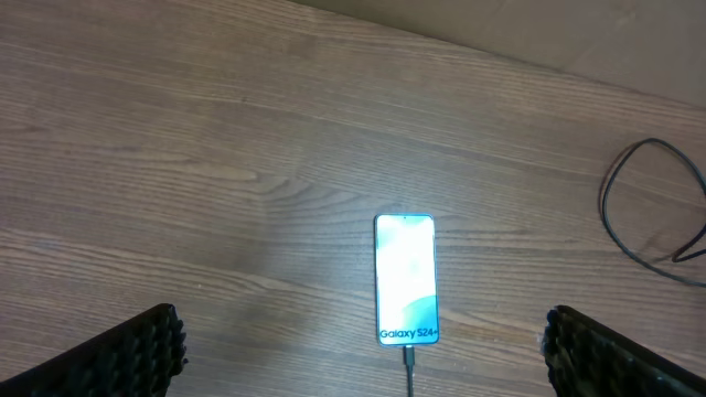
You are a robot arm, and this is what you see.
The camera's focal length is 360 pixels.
end effector tip to the phone near (405, 253) distance: 0.358 meters
